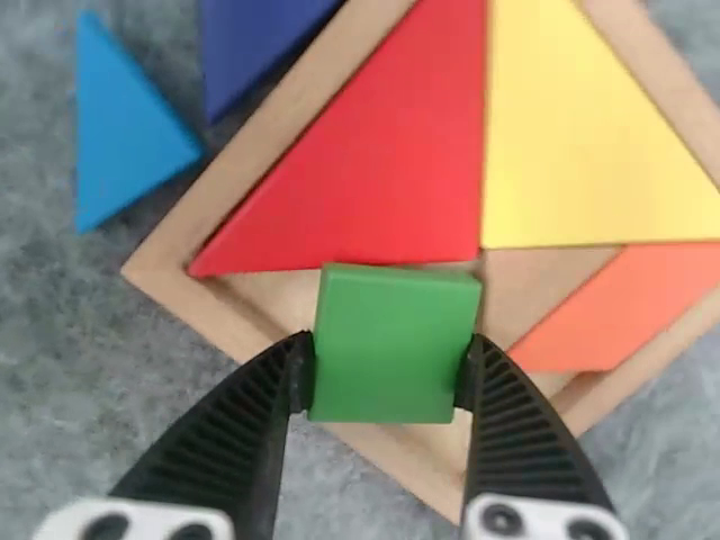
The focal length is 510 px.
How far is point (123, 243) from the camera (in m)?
0.128
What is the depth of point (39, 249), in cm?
12.7
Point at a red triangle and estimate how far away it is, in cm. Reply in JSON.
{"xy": [371, 169], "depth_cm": 11.8}
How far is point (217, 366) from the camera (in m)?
0.140
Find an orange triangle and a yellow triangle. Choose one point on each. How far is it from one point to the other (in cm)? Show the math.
Orange triangle: at (624, 309), depth ≈ 13.8 cm
Yellow triangle: at (574, 147), depth ≈ 12.2 cm
Difference in the image plane ≈ 4.5 cm
Depth difference = 13.8 − 12.2 = 1.6 cm
Total distance = √(difference in the image plane² + depth difference²) = √(4.5² + 1.6²) = 4.8 cm
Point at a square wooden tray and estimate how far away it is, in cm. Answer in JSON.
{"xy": [215, 305], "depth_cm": 12.6}
